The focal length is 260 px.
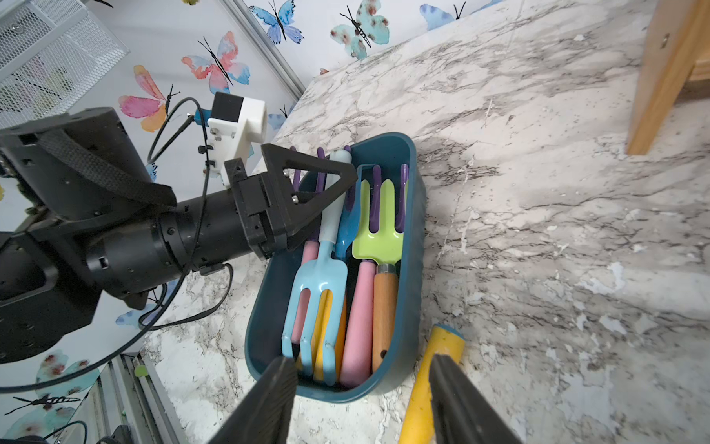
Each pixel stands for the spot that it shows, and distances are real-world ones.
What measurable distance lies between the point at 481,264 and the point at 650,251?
104mm

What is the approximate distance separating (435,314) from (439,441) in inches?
6.20

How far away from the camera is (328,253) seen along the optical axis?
26.5 centimetres

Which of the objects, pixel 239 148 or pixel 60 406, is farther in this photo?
pixel 60 406

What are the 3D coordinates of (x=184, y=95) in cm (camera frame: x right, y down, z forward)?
(-38.6, -26.5, 59.6)

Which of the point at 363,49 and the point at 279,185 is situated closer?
the point at 279,185

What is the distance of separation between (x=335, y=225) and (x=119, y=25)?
2.009ft

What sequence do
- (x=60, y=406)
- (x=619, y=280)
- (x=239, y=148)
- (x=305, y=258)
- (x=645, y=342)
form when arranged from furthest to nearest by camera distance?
(x=60, y=406) > (x=305, y=258) > (x=239, y=148) > (x=619, y=280) > (x=645, y=342)

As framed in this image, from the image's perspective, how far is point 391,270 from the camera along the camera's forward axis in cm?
24.4

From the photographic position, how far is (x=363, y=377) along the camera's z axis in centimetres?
21.2

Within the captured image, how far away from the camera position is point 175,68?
1.903 feet

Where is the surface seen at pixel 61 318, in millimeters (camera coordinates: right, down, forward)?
(-184, 56, 163)

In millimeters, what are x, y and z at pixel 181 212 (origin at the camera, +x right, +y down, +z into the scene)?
(-130, -6, 198)

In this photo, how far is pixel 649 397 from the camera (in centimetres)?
14.6

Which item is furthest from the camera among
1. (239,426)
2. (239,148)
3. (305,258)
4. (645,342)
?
(305,258)

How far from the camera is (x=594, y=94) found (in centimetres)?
25.5

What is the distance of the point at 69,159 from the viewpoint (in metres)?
0.141

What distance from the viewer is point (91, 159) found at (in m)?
0.146

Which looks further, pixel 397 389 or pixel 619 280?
pixel 397 389

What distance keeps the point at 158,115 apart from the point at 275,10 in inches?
13.64

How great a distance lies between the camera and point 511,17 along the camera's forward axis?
1.262 feet

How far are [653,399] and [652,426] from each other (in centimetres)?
1.3

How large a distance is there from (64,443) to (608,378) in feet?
2.510
